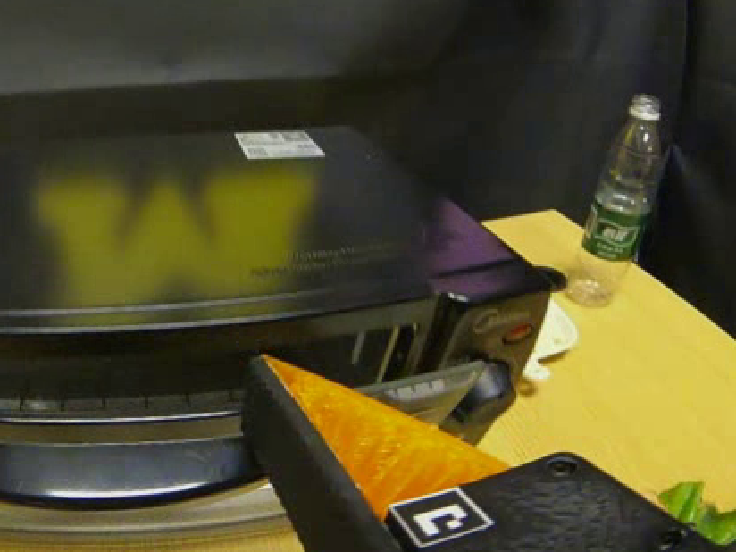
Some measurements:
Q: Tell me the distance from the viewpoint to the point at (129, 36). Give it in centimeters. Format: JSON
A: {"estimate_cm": 43.5}
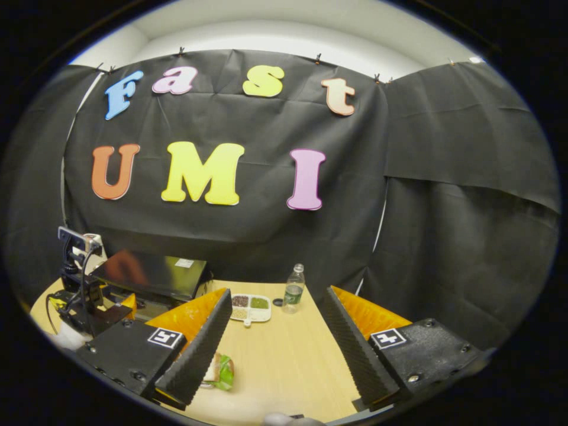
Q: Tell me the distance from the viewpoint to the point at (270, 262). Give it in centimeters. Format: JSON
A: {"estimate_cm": 78.1}
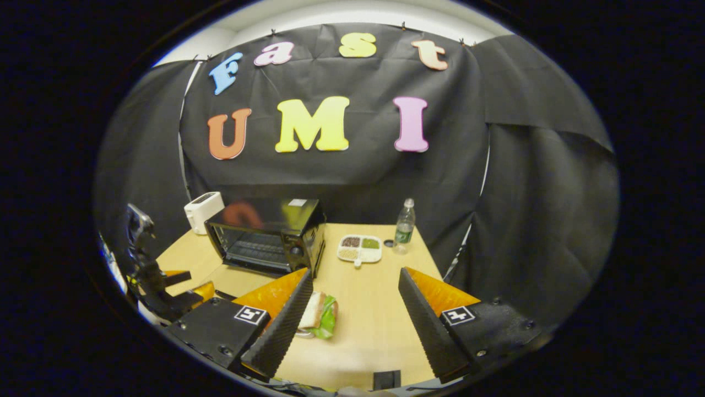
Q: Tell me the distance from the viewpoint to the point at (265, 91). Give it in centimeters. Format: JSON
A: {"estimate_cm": 59.4}
